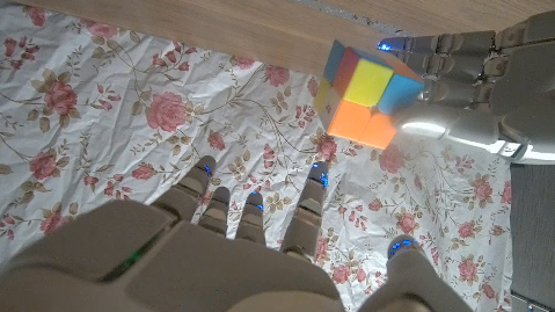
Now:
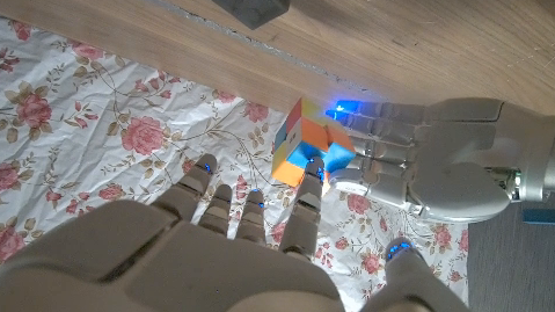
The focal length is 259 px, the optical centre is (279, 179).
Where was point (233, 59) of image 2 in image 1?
[251, 15]
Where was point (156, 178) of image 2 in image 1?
[184, 154]
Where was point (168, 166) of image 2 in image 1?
[194, 141]
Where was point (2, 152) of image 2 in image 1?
[38, 142]
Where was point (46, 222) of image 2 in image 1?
[88, 205]
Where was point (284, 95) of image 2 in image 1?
[306, 52]
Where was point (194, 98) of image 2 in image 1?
[212, 67]
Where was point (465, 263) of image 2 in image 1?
[508, 216]
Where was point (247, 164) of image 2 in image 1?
[272, 131]
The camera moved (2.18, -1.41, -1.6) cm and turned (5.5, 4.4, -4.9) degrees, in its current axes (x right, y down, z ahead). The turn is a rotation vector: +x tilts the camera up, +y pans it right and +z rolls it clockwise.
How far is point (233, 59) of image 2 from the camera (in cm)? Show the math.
Same point in image 1: (251, 15)
Lens distortion: small, but non-square pixels can throw off triangulation
Depth ≈ 45.3 cm
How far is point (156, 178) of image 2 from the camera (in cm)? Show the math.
Same point in image 1: (184, 154)
Lens distortion: small
Corrected for the turn = (184, 154) rotated by (-5.5, -4.4, 4.9) degrees = (163, 169)
Disparity in y = 169 − 178 = -9 px, too small to triangulate
Depth ≈ 58.0 cm
